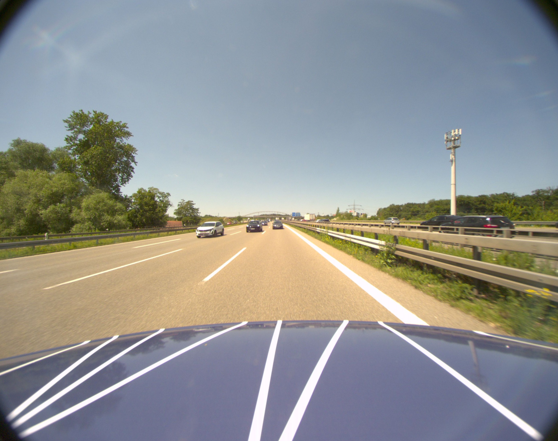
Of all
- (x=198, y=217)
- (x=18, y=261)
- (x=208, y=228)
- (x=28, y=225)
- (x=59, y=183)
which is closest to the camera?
(x=18, y=261)

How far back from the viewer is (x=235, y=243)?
47.6 ft

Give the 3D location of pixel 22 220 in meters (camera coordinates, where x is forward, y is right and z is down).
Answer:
(33.13, -43.56, -0.43)

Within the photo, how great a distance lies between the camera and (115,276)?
6.39 m

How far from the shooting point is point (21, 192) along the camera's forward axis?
3406 cm

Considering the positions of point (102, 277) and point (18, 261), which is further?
point (18, 261)

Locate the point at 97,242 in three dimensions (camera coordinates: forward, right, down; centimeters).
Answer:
(1566, -1457, 158)

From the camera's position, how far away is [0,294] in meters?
4.97

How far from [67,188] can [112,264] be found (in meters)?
43.8

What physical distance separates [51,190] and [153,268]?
147 feet

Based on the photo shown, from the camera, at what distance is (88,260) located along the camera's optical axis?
935cm

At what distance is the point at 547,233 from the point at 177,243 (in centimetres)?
2176

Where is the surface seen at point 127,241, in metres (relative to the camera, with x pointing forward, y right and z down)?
(18.40, -14.33, 1.75)

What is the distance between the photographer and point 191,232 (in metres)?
30.1

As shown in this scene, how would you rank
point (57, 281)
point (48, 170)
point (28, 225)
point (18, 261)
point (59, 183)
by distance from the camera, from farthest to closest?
1. point (48, 170)
2. point (59, 183)
3. point (28, 225)
4. point (18, 261)
5. point (57, 281)

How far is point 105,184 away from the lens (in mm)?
45098

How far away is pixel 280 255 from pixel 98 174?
55392 millimetres

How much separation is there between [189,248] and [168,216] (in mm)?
56038

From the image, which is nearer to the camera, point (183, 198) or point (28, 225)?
point (28, 225)

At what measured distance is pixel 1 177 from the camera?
41.1 meters

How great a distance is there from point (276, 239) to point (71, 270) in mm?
12152

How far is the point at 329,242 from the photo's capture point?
42.9 feet

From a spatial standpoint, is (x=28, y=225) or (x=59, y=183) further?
(x=59, y=183)
